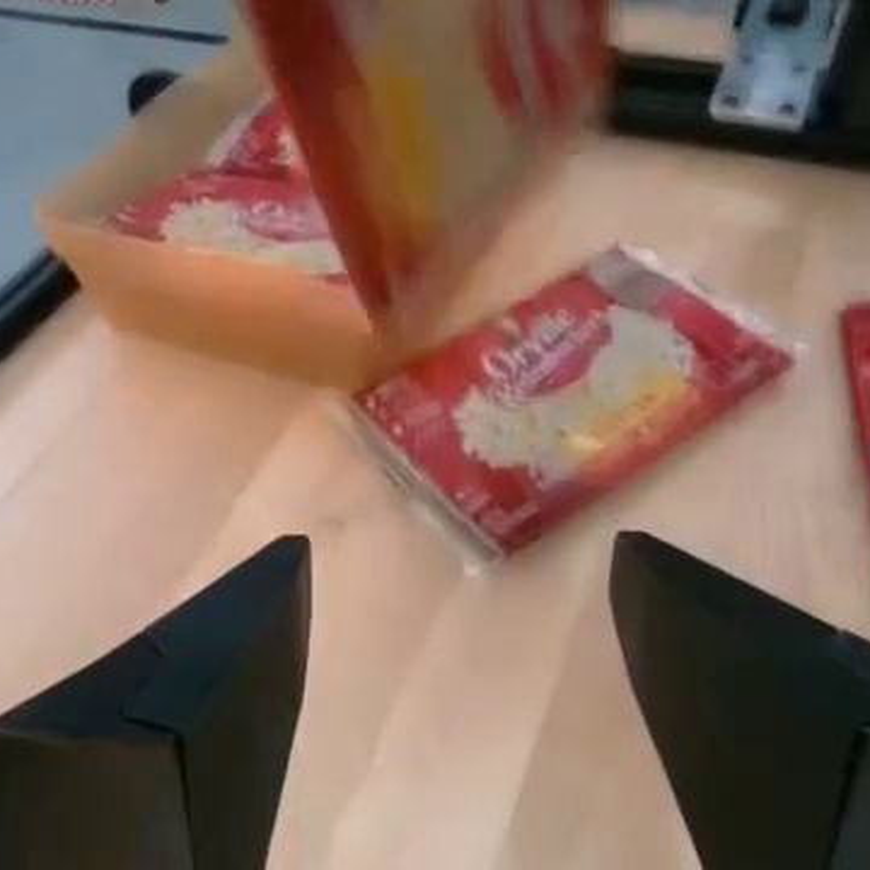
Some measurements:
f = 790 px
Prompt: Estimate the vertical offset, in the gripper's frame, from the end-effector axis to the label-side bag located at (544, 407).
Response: 4.0 cm down

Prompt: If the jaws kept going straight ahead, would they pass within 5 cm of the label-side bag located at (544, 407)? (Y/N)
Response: N

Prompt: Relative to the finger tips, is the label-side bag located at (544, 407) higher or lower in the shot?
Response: higher

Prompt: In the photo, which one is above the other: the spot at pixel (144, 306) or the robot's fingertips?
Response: the spot at pixel (144, 306)

